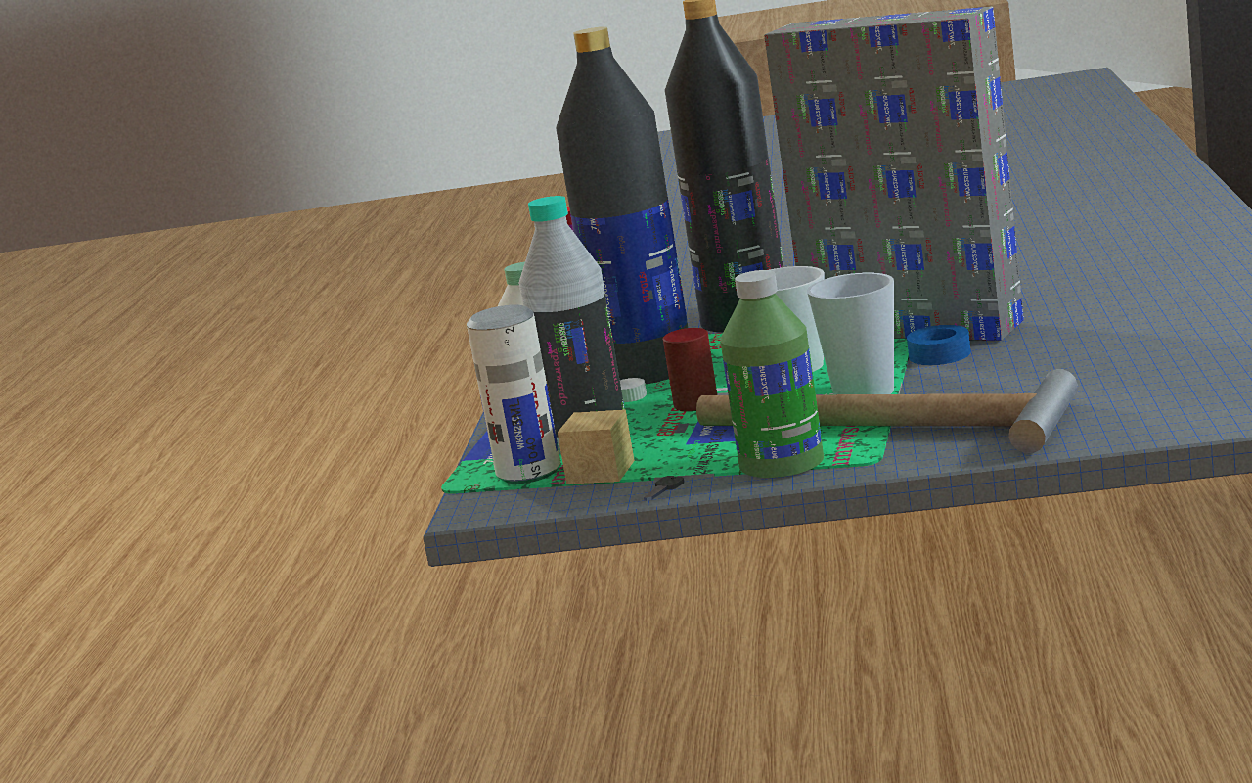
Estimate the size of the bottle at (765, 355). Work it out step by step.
Physical size ≈ 15.5 cm
Endpoints: (754, 272), (783, 476)
Apparent size = sqrt((783 - 754)^2 + (476 - 272)^2) = 206 px
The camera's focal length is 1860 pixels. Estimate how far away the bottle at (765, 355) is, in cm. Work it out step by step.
Distance = focal length * physical size / apparent size = 1860 * 15.5 / 206 = 140.0 cm
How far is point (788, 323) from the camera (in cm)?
137.3
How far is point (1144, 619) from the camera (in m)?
2.51
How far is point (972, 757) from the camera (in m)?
2.24
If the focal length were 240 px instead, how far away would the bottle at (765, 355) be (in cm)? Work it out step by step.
Distance = focal length * physical size / apparent size = 240 * 15.5 / 206 = 18.1 cm
